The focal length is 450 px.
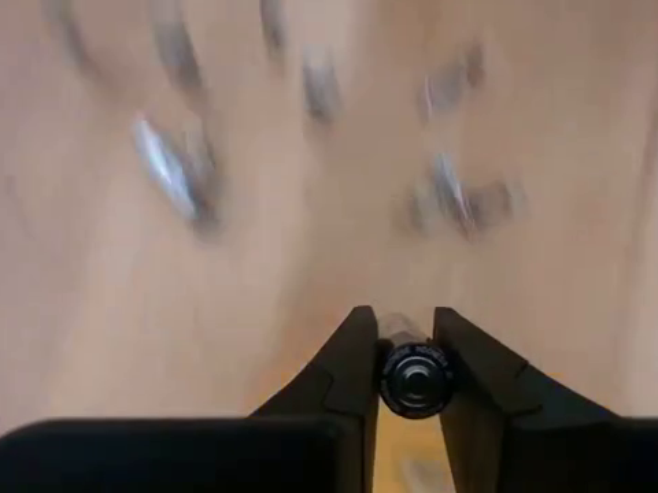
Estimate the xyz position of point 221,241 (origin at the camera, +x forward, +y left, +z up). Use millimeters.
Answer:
(235, 55, 2)

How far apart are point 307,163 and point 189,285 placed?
8.8 cm

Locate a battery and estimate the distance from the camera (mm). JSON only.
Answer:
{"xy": [413, 380], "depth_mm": 80}

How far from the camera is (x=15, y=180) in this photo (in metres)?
0.229

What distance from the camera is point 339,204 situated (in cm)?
24.1

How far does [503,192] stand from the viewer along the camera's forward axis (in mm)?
248

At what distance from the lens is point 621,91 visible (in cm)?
25.7

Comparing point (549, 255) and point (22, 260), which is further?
point (549, 255)

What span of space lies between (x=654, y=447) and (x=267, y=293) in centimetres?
21.0

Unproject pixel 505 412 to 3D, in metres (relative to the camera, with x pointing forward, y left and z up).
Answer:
(0.059, -0.024, -0.023)

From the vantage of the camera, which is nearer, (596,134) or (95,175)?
(95,175)

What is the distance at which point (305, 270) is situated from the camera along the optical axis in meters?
0.237

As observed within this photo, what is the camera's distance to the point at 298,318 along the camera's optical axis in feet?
0.771

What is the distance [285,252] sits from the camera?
237 millimetres

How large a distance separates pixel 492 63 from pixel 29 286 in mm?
272

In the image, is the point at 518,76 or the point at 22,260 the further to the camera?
the point at 518,76

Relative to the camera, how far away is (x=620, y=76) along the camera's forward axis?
0.257 metres

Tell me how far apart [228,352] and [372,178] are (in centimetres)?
11.9
